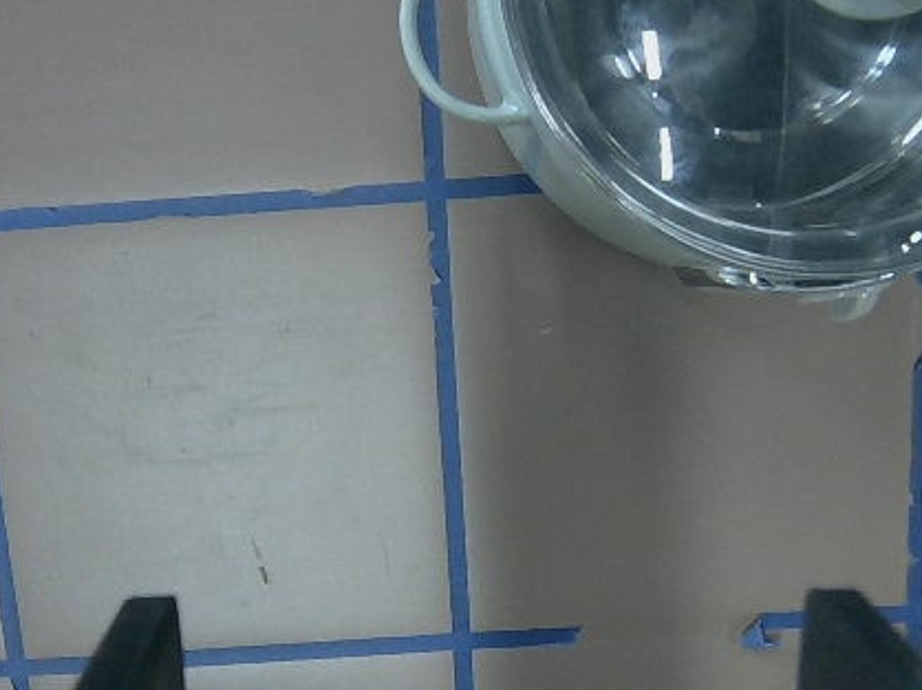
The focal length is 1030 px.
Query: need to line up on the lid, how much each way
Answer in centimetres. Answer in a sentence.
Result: To aim the arm at the lid, jog it 15.4 cm to the right and 10.5 cm up.
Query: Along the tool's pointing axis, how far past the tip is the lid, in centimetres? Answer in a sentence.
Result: Along where the gripper points, the separation between its tips and the lid is 30.4 cm.
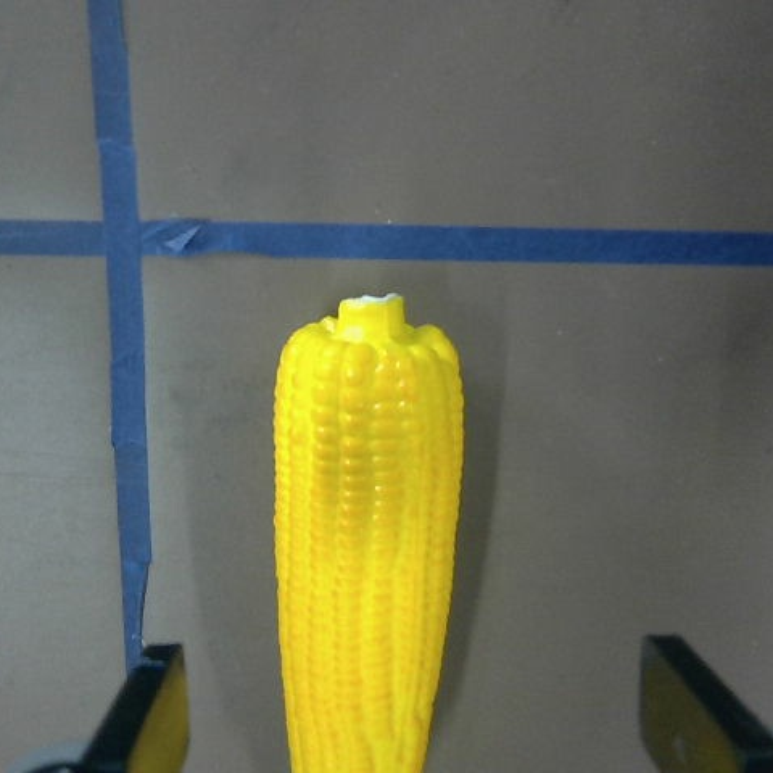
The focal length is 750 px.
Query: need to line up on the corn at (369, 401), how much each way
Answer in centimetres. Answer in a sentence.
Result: To aim the arm at the corn, jog it 0.8 cm to the left and 5.2 cm up.
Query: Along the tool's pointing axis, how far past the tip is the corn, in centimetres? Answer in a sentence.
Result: Along where the gripper points, the separation between its tips and the corn is 2.7 cm.
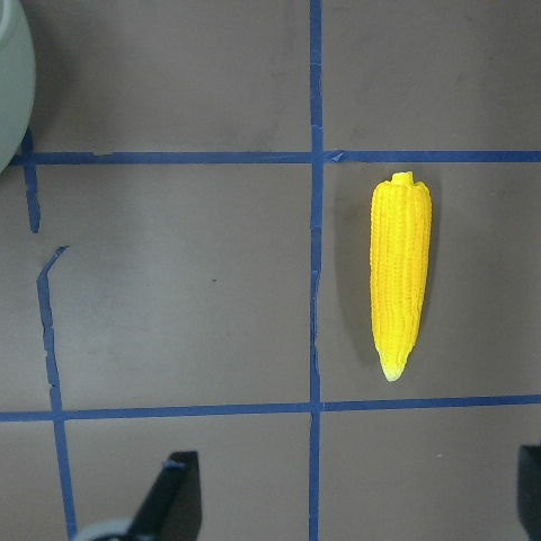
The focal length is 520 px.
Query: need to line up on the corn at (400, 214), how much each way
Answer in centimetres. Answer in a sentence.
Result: To aim the arm at the corn, jog it 5.4 cm to the right and 7.7 cm up.
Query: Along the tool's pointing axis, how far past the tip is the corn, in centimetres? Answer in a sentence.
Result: Along where the gripper points, the separation between its tips and the corn is 27.5 cm.
